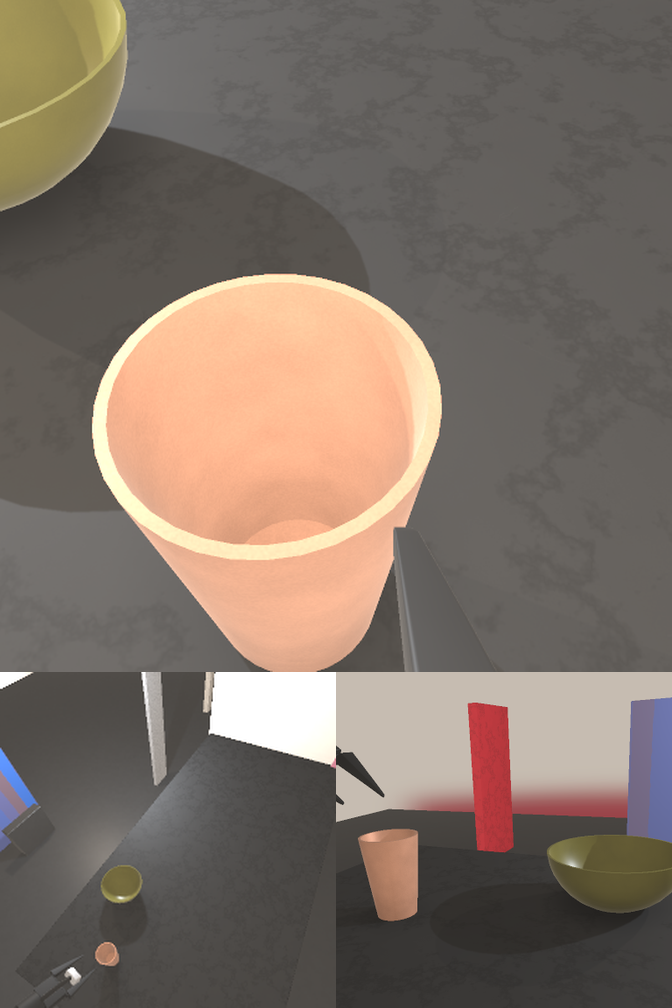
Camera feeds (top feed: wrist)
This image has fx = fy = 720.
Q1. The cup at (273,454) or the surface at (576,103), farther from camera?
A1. surface at (576,103)

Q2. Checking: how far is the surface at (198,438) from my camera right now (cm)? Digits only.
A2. 20.7

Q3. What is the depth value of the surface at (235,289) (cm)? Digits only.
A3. 18.4

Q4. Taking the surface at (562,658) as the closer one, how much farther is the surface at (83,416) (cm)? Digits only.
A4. 6.4

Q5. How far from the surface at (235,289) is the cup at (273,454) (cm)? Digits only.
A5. 6.9

